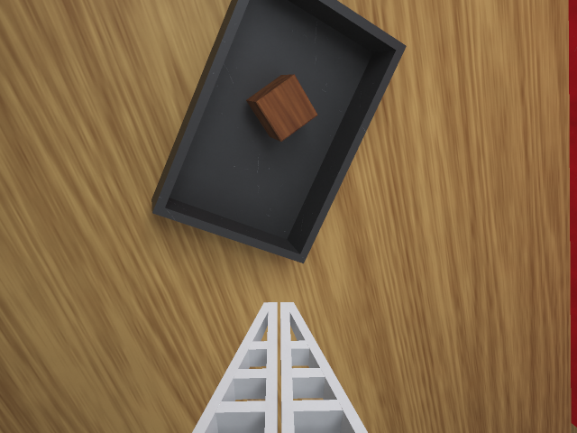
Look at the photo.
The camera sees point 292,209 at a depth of 0.390 metres.
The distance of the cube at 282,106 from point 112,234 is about 0.176 metres.
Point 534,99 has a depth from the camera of 0.443 metres.
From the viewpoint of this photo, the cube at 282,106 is 0.321 metres away.
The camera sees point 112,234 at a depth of 0.348 metres.
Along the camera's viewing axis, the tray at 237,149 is 0.357 metres out.
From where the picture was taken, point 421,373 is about 0.512 metres away.
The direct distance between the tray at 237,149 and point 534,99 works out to 0.324 metres.
